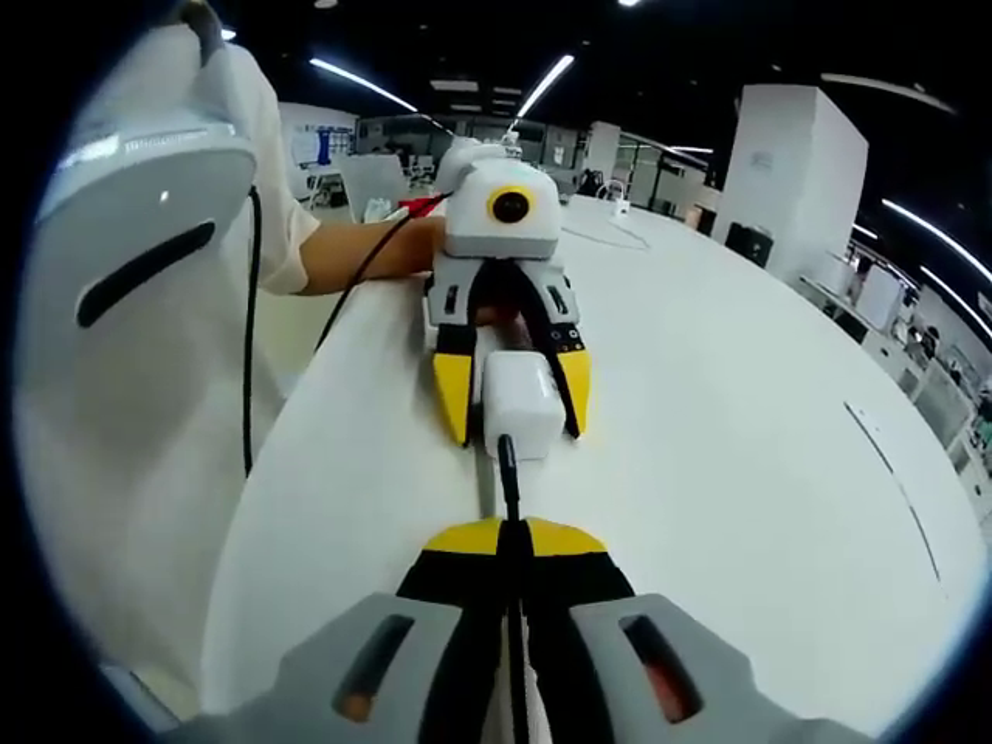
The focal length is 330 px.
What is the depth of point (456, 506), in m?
0.138
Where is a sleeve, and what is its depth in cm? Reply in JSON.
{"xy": [287, 223], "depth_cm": 26.0}
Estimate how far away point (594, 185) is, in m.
4.490
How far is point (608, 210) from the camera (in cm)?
112.7
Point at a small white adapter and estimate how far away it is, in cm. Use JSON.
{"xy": [521, 402], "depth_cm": 15.5}
